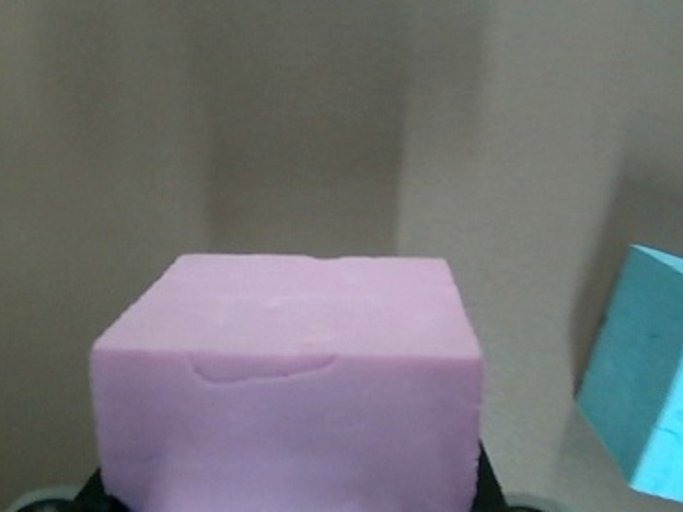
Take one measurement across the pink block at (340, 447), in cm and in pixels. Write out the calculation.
True size ≈ 6.2 cm
Endpoints: (99, 447), (477, 447)
Size in the image = 477 - 99 = 378 px
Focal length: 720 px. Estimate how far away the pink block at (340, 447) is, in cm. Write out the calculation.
Depth = focal length · true size / size in the image = 720 · 6.2 / 378 = 11.8 cm
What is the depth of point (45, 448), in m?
0.268
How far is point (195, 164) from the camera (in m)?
0.250
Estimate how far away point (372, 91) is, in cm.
24.4
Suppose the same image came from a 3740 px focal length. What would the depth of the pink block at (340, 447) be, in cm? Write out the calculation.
Depth = focal length · true size / size in the image = 3740 · 6.2 / 378 = 61.3 cm
